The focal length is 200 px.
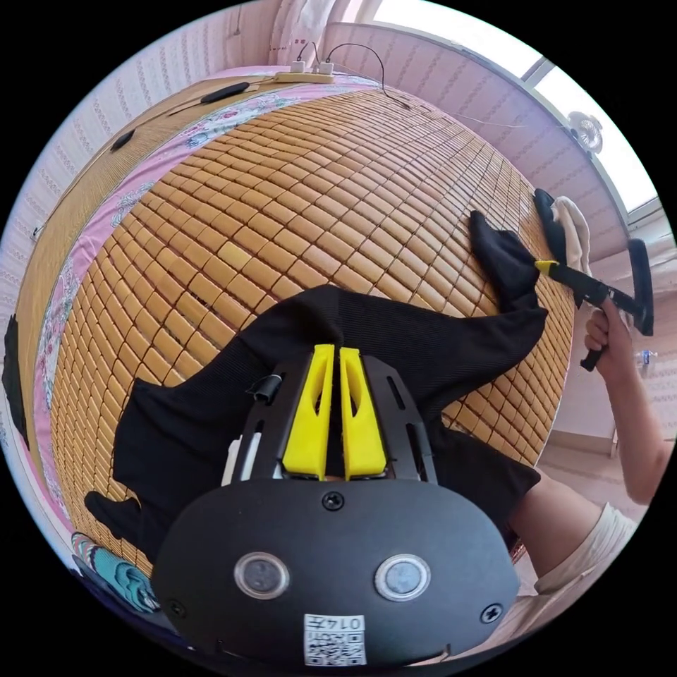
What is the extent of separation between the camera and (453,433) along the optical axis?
211 mm

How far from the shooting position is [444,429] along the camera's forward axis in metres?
0.212

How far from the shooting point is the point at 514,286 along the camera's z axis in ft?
0.813

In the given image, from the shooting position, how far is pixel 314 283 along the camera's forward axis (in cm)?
20.4

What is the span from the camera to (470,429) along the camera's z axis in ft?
0.703

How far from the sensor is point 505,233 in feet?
0.921

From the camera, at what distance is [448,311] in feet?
0.762
